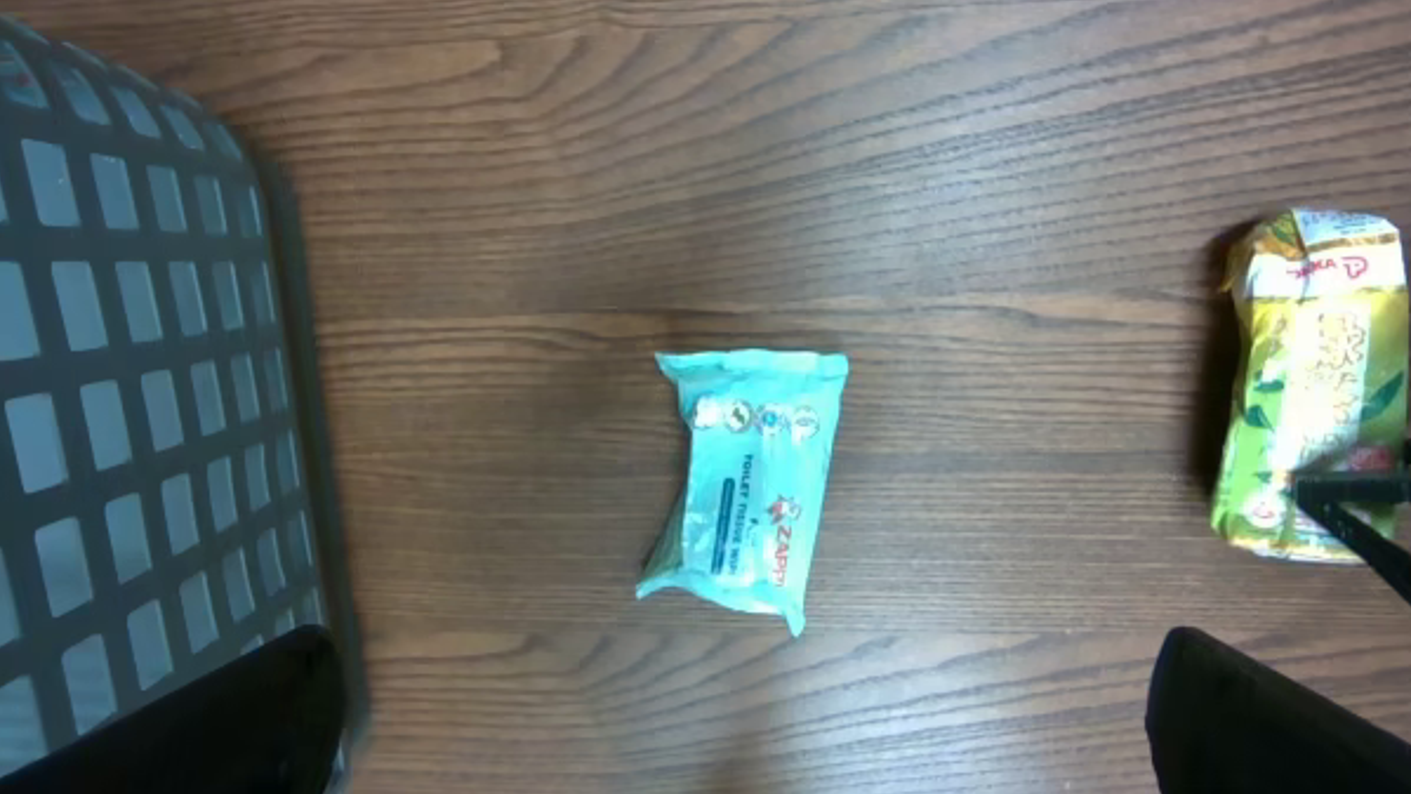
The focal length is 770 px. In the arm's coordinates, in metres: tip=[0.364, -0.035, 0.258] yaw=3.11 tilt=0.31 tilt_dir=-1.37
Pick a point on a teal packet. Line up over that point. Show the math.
Teal packet: at (759, 397)
Where the gripper would land: (774, 387)
Gap right in the picture ~ -0.006 m
Gap up in the picture ~ -0.004 m
Picture right, in the arm's axes = (cos(yaw), sin(yaw)) = (cos(3.11), sin(3.11)) = (-1.000, 0.032)
Picture up, in the arm's axes = (-sin(yaw), cos(yaw)) = (-0.032, -1.000)
Move = gap right * picture right + gap up * picture up = -0.006 * (-1.000, 0.032) + (-0.004) * (-0.032, -1.000) = (0.006, 0.004) m
Goal = tip + move = (0.364, -0.035) + (0.006, 0.004) = (0.370, -0.031) m
Length of the move = sqrt(0.006**2 + 0.004**2) = 0.007 m
Lined up to begin with (within 0.02 m)? 0.007 < 0.02, so yes
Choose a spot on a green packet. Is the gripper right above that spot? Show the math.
Green packet: at (1313, 283)
Where the gripper would land: (774, 387)
Gap right in the picture ~ 0.211 m
Gap up in the picture ~ 0.050 m
Picture right, in the arm's axes = (cos(yaw), sin(yaw)) = (cos(3.11), sin(3.11)) = (-1.000, 0.032)
Picture up, in the arm's axes = (-sin(yaw), cos(yaw)) = (-0.032, -1.000)
Move = gap right * picture right + gap up * picture up = 0.211 * (-1.000, 0.032) + 0.050 * (-0.032, -1.000) = (-0.213, -0.043) m
Goal = tip + move = (0.364, -0.035) + (-0.213, -0.043) = (0.151, -0.078) m
Length of the move = sqrt((-0.213)**2 + (-0.043)**2) = 0.217 m
Lined up (within 0.02 m)? 0.217 >= 0.02, so no
